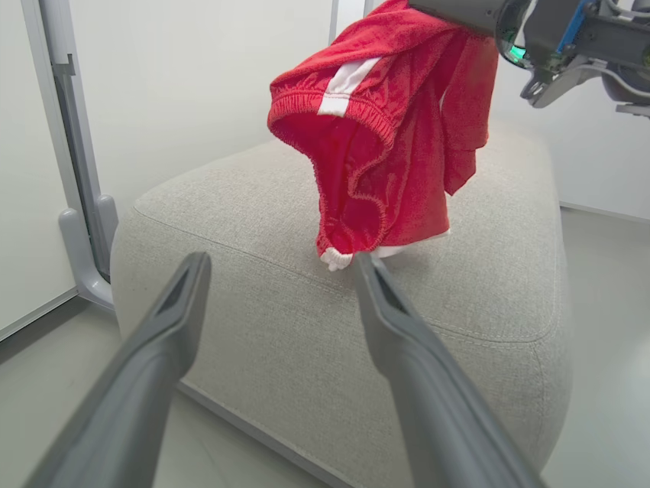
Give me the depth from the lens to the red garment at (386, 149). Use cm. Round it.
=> 27 cm
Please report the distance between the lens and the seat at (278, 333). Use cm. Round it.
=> 38 cm
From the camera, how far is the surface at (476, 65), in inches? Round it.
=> 10 in
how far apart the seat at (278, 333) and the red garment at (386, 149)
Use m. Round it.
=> 0.21 m
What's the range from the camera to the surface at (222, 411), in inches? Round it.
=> 20 in
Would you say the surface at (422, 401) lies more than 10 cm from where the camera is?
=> No
